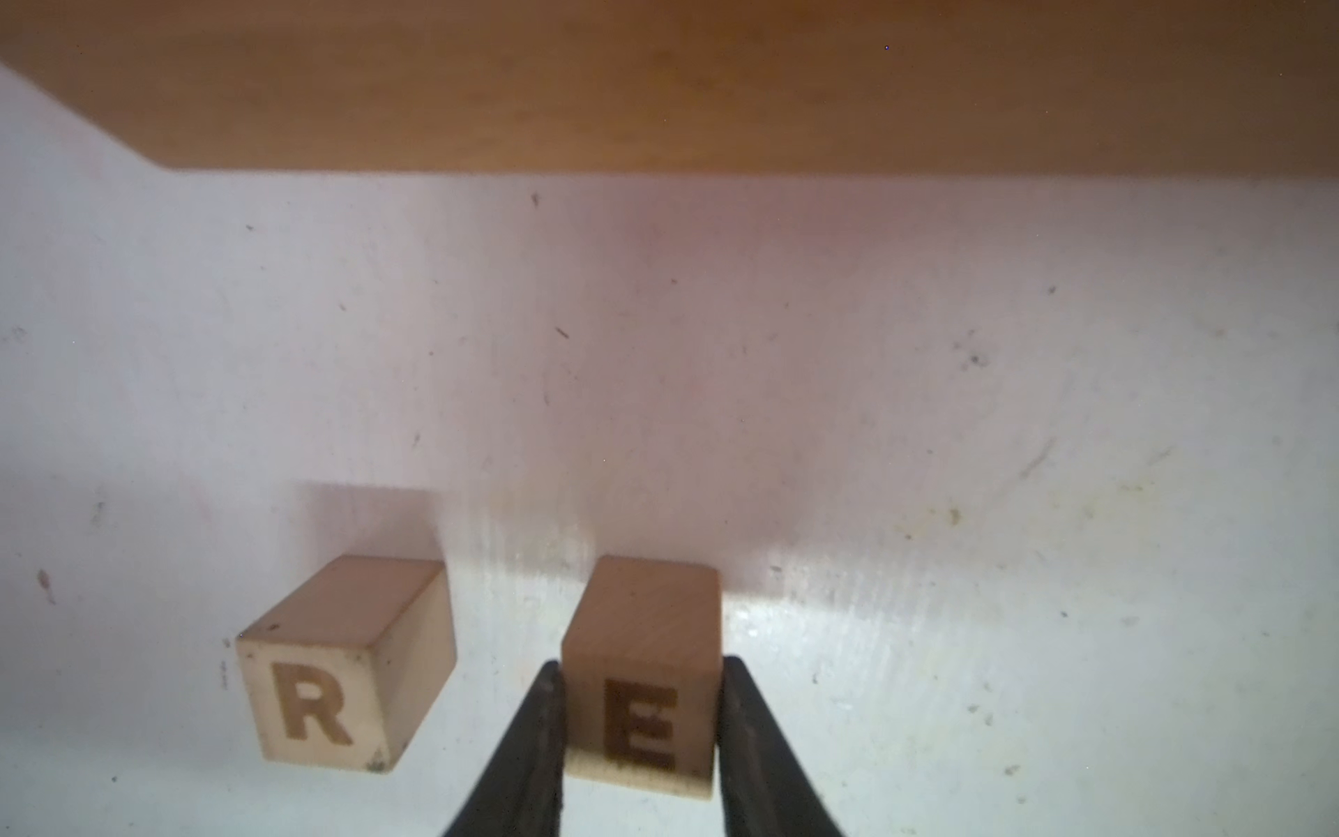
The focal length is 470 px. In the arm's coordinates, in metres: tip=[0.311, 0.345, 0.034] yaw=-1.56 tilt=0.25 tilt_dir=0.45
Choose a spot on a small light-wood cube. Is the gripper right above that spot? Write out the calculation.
Small light-wood cube: pixel (346, 655)
Where the gripper would land: (652, 685)
Error right in the picture: about -0.060 m
Error up in the picture: about 0.008 m
Picture right, in the arm's axes = (cos(yaw), sin(yaw)) = (cos(-1.56), sin(-1.56)) = (0.011, -1.000)
Picture up, in the arm's axes = (-sin(yaw), cos(yaw)) = (1.000, 0.011)
Move = error right * picture right + error up * picture up = -0.060 * (0.011, -1.000) + 0.008 * (1.000, 0.011) = (0.007, 0.060) m
Target = tip + move = (0.311, 0.345) + (0.007, 0.060) = (0.318, 0.405) m
Distance to move = sqrt(0.007^2 + 0.060^2) = 0.060 m
Lined up (within 0.02 m)? 0.060 >= 0.02, so no
